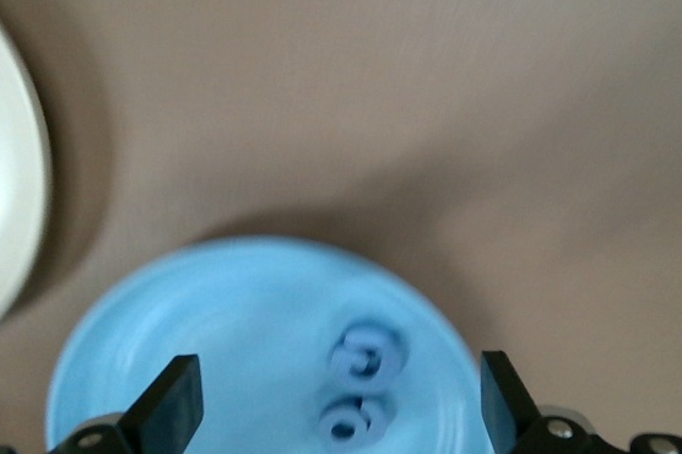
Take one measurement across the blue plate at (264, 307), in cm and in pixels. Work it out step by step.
Physical size ≈ 17.8 cm
Edges: (61, 357), (471, 357)
Size in pixels = 471 − 61 = 410 px
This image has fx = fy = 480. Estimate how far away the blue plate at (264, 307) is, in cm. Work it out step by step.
Distance from the camera = focal length × physical size ÷ size in pixels = 480 × 17.8 ÷ 410 = 20.8 cm
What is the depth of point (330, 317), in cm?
21.3
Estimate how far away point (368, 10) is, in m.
0.198
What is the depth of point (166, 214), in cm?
21.5
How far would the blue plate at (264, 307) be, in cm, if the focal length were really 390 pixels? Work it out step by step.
Distance from the camera = focal length × physical size ÷ size in pixels = 390 × 17.8 ÷ 410 = 16.9 cm
